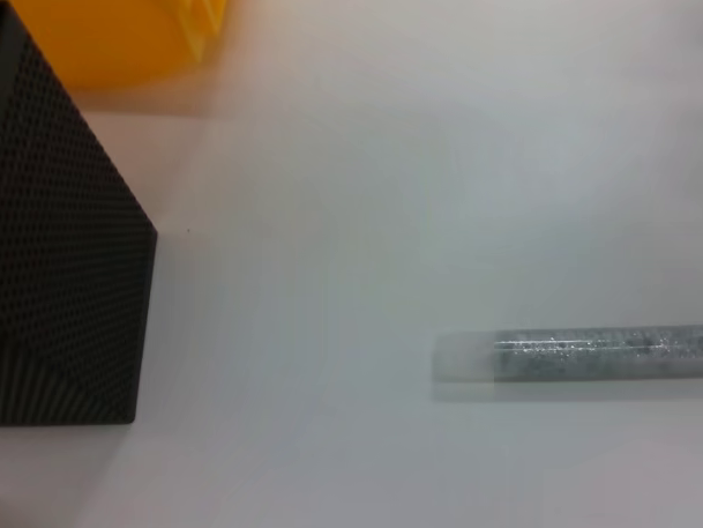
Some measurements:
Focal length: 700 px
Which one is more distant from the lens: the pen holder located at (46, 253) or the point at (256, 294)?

point at (256, 294)

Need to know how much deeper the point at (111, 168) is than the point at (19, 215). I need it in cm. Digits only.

5

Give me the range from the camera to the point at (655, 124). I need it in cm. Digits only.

26

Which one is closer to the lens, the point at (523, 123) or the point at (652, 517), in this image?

point at (652, 517)

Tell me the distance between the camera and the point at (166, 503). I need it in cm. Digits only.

21

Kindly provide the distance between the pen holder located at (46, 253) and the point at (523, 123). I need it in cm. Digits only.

18

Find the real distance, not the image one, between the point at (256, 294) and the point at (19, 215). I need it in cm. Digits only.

11

